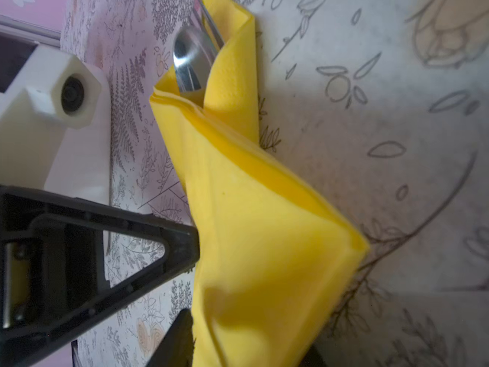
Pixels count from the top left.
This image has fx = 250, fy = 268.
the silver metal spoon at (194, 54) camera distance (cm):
11.5
